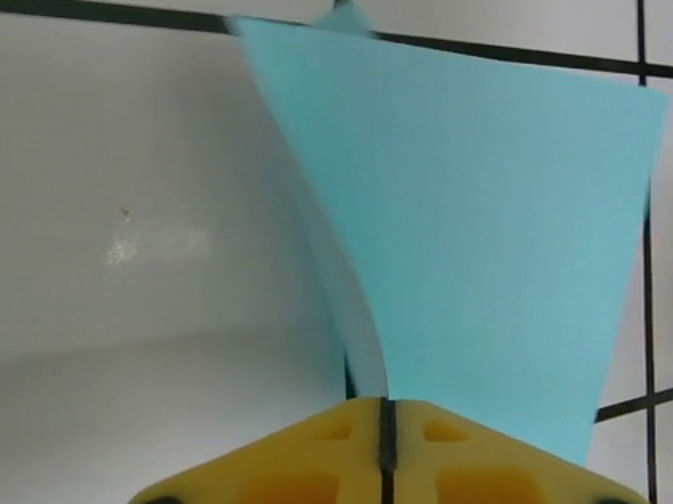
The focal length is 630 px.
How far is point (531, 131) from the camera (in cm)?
16.4
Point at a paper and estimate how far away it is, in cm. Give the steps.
Position in the image: (480, 187)
Edge pixels: (386, 372), (453, 54)
Apparent span = sqrt((453 - 386)^2 + (372 - 54)^2) = 325 px
Real span: about 7.7 cm
Distance from the camera = focal length * real span / apparent span = 630 * 7.7 / 325 = 14.9 cm
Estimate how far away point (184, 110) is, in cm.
12.4
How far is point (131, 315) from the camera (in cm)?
11.9
